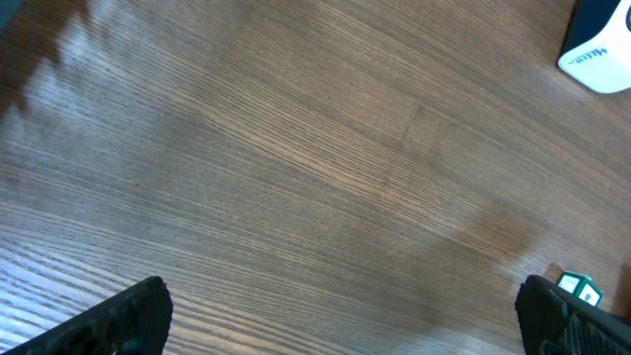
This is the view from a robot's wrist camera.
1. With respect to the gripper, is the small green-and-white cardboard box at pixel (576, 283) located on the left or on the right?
Right
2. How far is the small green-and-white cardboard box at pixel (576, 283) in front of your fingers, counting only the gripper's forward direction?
204 millimeters
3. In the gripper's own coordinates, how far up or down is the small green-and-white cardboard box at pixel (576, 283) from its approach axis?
192 millimeters down
